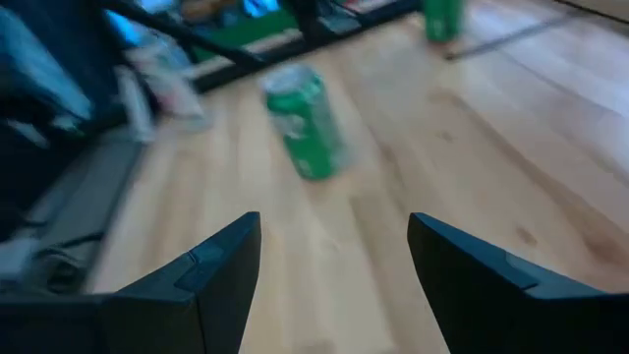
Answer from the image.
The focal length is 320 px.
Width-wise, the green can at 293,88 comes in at 5.7 cm.
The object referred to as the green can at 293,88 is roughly 12.6 cm long.
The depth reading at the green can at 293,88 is 29.7 cm.
